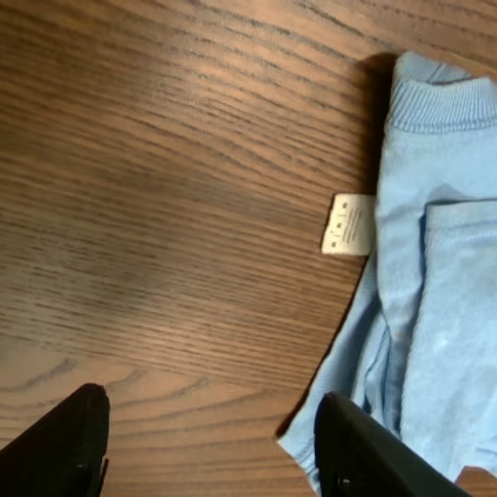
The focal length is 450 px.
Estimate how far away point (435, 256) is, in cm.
17.8
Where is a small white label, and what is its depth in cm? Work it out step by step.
Pixel: (347, 240)
Opposite edges: (346, 255), (351, 194)
Size in pixels = sqrt((351 - 346)^2 + (255 - 194)^2) = 61 px
True size ≈ 2.7 cm
Depth = focal length * true size / size in pixels = 450 * 2.7 / 61 = 19.9 cm
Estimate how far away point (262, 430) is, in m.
0.230
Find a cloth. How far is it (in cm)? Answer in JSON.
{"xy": [492, 356], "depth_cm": 20.4}
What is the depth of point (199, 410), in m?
0.218
